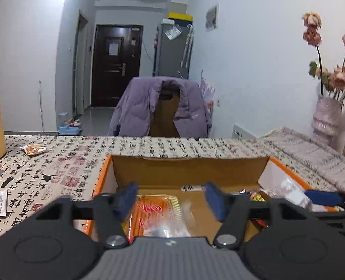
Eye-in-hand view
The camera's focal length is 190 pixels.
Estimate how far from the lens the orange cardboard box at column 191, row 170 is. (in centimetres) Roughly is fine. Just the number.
35
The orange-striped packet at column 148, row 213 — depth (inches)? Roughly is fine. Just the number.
10
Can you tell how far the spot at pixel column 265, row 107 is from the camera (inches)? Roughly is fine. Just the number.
47
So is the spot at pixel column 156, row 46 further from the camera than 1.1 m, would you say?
yes
